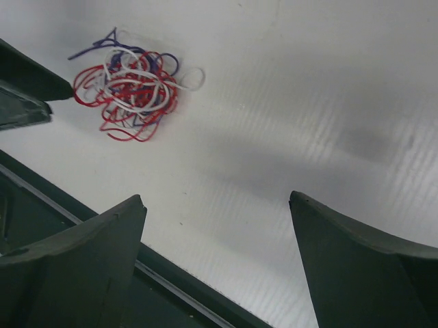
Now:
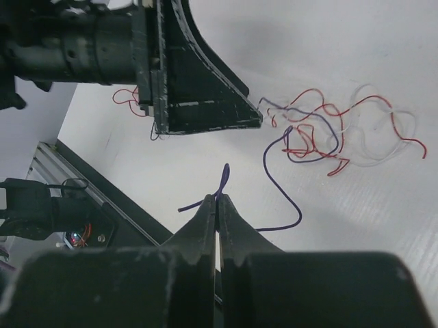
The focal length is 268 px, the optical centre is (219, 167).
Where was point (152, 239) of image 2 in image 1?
[55, 208]
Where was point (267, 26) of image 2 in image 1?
out of view
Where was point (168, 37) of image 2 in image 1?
moved
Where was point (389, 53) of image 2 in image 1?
out of view
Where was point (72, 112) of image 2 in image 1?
out of view
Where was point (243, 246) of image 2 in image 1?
on the gripper
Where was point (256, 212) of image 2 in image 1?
[164, 158]
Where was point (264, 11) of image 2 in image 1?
out of view
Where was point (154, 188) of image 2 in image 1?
[43, 145]
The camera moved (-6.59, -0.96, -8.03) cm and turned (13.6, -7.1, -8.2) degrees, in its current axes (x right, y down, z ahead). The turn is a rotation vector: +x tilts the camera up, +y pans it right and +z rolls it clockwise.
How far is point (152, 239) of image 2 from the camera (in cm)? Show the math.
Match in image 1: (55, 208)
Lens distortion: small
Without the rotation = (55, 208) rotated by (-13.6, 7.1, 8.2) degrees = (82, 249)
Parallax in x = 82 − 152 = -70 px
Pixels from centre = 82 − 219 = -137 px
Depth = (focal length × move right − pixels from centre × move ahead) ÷ parallax = (268 × (-6.59) − (-137) × (-8.03)) ÷ (-70) = (-1766.12 − 1100.11) ÷ (-70) = -2866.23 ÷ (-70) = 40.9 cm
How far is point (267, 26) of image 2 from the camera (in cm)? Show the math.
Match in image 1: out of view, so can't triangulate
Estimated depth ≈ 35.8 cm
